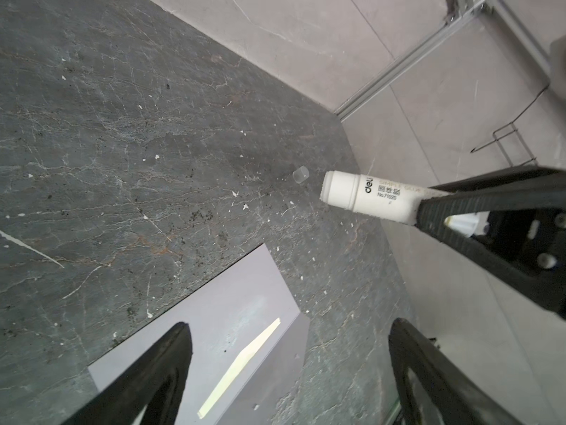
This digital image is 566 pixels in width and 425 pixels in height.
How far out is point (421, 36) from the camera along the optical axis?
2.154 ft

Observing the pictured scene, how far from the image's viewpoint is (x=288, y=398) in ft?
0.983

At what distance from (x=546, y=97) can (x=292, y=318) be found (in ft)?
2.351

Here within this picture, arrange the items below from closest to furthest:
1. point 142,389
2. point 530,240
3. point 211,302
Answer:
point 142,389
point 530,240
point 211,302

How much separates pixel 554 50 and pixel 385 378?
1.605 feet

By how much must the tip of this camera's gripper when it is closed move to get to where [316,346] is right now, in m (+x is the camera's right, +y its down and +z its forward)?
(0.047, 0.139, 0.264)

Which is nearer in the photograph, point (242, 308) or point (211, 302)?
point (211, 302)

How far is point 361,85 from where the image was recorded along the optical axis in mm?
767

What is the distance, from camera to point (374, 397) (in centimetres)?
40.4

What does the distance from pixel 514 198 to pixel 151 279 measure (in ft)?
0.958

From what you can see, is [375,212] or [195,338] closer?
[375,212]

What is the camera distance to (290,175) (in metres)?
0.481

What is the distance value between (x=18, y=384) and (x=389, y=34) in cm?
86.2

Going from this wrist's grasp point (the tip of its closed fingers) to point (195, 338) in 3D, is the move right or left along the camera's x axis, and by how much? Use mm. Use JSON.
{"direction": "left", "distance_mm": 92}

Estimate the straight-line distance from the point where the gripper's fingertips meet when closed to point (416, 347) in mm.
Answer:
45

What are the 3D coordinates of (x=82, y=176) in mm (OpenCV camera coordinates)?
(-197, -33, 240)

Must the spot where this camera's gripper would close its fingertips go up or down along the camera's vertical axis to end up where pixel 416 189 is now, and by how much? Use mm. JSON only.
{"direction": "up", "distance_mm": 60}

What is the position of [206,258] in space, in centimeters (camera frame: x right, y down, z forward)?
(-9.3, 5.1, 29.5)

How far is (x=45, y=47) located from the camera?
0.259 m

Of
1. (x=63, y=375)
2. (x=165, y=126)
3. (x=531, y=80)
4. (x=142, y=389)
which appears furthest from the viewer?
(x=531, y=80)

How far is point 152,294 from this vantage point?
243 millimetres

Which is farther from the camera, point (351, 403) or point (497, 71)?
point (497, 71)

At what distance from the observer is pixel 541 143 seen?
1.677 feet

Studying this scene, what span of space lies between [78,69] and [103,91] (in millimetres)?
30

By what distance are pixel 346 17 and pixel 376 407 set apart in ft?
2.469

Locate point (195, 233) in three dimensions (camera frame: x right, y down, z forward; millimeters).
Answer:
(-107, 23, 297)

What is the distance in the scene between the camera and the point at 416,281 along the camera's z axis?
697 mm
